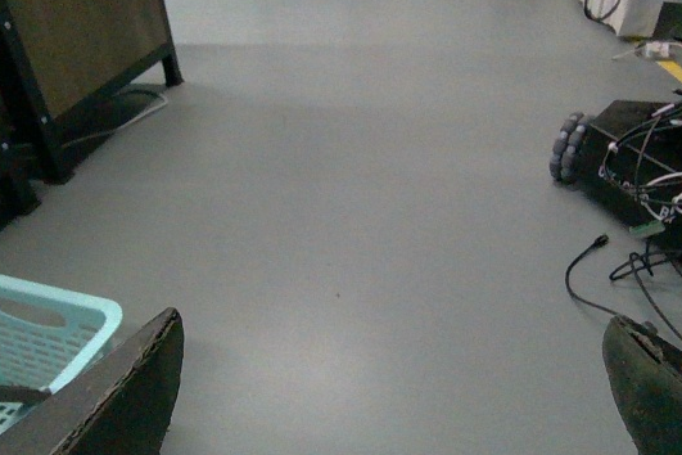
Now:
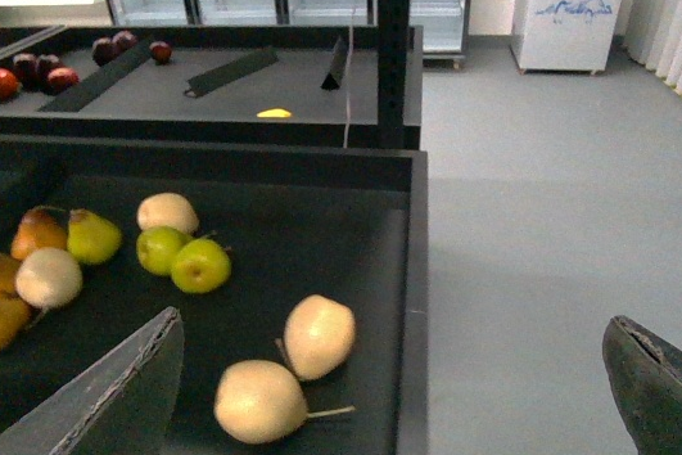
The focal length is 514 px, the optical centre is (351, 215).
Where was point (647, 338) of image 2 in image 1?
on the gripper
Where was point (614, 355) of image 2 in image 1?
on the gripper
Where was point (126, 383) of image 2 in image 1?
on the gripper
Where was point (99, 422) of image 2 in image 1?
on the gripper
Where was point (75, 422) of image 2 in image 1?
on the gripper
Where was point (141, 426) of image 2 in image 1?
on the gripper
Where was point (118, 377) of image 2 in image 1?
on the gripper
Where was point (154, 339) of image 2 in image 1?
on the gripper
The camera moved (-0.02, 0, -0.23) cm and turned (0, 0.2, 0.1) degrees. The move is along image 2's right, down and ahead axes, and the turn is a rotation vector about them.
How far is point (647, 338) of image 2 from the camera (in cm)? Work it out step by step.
Match in image 1: it moves with the camera, so can't triangulate
Depth: about 8.9 cm
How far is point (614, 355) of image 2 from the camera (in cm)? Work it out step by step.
Match in image 1: it moves with the camera, so can't triangulate
Depth: about 9.6 cm
